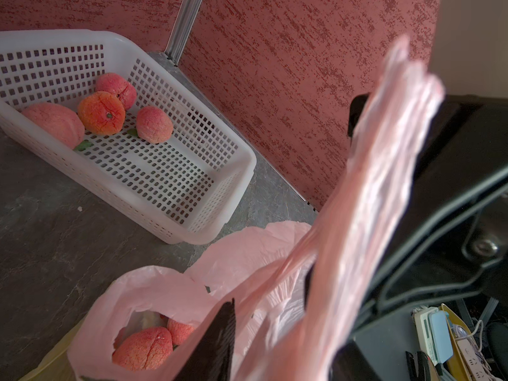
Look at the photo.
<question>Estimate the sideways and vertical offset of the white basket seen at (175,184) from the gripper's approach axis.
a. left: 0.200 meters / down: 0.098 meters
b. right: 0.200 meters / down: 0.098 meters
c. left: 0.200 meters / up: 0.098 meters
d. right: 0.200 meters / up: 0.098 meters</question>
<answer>a</answer>
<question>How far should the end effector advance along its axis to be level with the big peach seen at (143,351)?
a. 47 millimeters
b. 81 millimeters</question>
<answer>b</answer>
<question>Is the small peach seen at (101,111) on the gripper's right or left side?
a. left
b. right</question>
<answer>a</answer>
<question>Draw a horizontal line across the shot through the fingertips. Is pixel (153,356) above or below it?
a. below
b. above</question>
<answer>a</answer>
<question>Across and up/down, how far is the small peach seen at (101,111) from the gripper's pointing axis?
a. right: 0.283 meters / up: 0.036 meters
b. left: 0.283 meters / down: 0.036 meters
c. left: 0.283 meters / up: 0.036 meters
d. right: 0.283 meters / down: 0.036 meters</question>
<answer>c</answer>
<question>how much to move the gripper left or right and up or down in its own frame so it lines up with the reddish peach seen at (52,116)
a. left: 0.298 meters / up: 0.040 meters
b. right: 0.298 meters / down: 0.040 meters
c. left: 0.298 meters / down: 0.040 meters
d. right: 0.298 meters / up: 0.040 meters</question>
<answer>a</answer>
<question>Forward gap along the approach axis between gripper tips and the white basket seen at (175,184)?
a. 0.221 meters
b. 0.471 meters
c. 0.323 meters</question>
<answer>c</answer>
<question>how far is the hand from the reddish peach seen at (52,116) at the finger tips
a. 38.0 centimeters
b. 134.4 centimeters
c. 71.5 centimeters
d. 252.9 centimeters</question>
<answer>a</answer>
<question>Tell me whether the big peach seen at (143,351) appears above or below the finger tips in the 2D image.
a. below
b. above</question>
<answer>a</answer>
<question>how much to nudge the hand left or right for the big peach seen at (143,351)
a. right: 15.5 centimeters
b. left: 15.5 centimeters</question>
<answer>b</answer>
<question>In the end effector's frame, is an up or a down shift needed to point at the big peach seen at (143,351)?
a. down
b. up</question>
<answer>a</answer>
